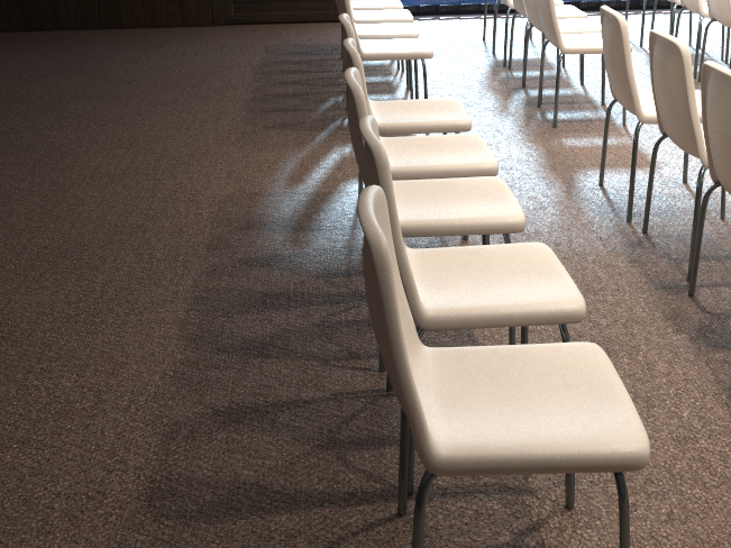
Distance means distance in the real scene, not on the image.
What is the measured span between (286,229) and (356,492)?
1.89m

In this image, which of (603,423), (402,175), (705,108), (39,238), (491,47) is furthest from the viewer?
(491,47)

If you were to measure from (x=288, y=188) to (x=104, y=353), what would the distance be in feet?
5.63

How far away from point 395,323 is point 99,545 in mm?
1081

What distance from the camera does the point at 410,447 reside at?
251cm

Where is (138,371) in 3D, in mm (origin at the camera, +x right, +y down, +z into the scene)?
(-713, 299, 3189)

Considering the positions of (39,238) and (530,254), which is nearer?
(530,254)

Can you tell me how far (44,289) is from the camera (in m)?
3.79

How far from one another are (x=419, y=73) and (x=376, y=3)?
73cm

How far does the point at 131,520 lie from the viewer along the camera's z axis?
2.51m

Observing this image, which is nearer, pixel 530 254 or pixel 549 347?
pixel 549 347

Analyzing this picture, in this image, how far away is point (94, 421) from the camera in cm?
293

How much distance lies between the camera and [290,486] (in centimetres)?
261

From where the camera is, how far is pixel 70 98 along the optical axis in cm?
670

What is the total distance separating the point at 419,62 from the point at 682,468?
541cm

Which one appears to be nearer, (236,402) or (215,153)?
(236,402)

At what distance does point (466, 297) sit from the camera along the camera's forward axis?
8.30ft

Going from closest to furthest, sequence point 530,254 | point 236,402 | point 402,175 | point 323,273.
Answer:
point 530,254
point 236,402
point 402,175
point 323,273

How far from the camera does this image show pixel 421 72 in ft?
23.7

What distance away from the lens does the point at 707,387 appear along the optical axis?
298 cm

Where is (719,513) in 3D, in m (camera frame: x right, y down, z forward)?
(0.86, 0.58, 2.45)

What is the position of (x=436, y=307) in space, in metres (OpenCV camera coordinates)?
(0.17, 0.08, 2.45)

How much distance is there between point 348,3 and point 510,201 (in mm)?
2633
